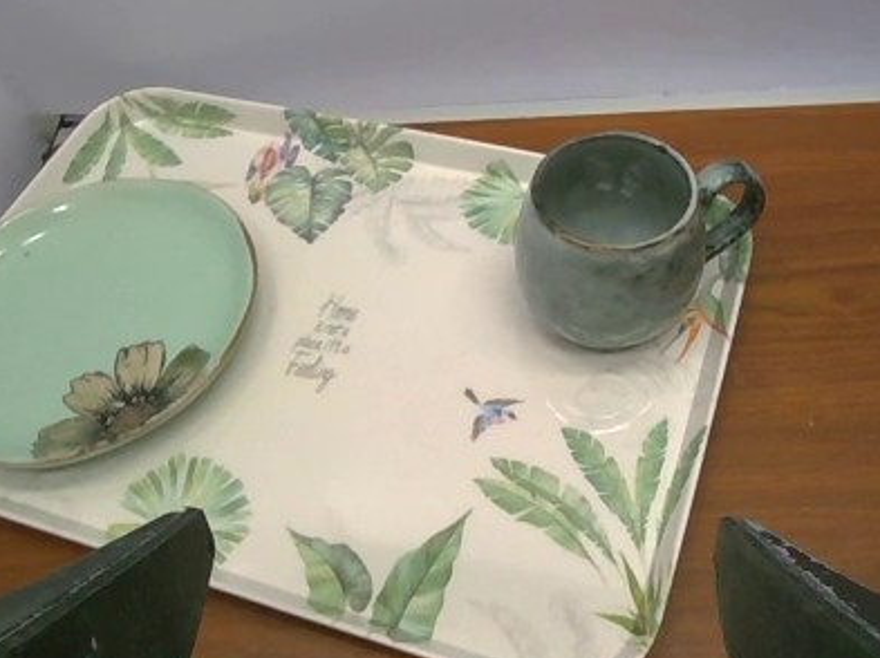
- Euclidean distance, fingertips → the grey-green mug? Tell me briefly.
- Distance from the fingertips to the grey-green mug: 26.8 centimetres.
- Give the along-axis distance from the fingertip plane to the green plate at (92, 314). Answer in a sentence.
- In the pointing direction, the distance still to close between the jaws and the green plate is 28.5 centimetres.
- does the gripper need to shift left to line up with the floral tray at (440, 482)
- Yes
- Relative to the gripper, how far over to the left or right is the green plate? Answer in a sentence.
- Seen from the wrist camera, the green plate is offset from the fingertips by 22.6 centimetres to the left.
